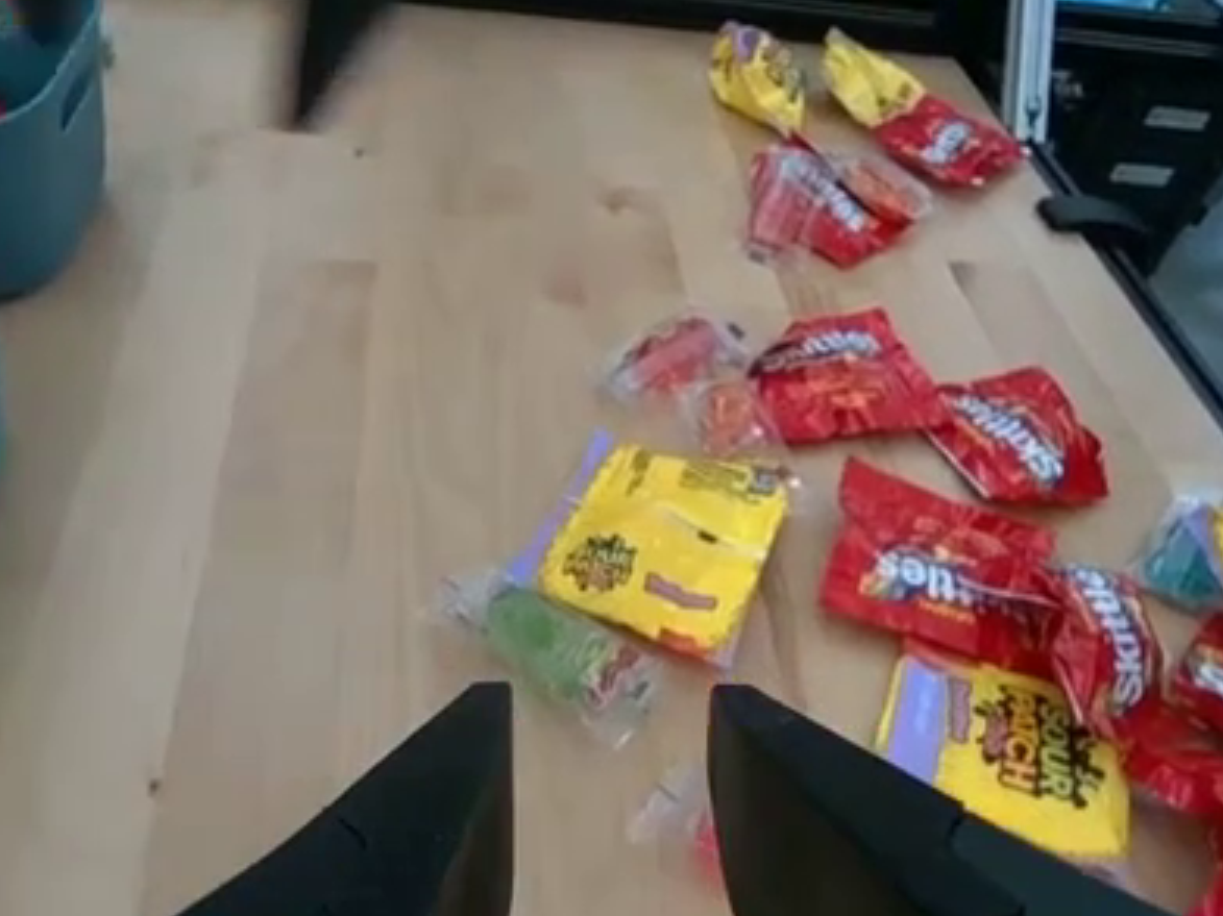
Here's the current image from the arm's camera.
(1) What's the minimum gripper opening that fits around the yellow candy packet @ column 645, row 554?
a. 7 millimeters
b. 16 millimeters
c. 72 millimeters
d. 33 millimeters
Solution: c. 72 millimeters
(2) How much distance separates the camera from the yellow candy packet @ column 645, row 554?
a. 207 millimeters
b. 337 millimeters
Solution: b. 337 millimeters
